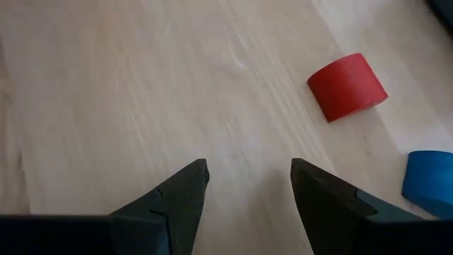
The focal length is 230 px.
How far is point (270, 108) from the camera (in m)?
0.128
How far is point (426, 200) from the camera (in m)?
0.120
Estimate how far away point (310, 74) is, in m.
0.142
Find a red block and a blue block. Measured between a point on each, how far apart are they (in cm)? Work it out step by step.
Red block: at (347, 86), depth ≈ 12.4 cm
Blue block: at (430, 182), depth ≈ 11.9 cm
Offset in the image plane ≈ 6.6 cm
Depth offset = 12.4 − 11.9 = 0.5 cm
Total distance = √(offset in the image plane² + depth offset²) = √(6.6² + 0.5²) = 6.6 cm
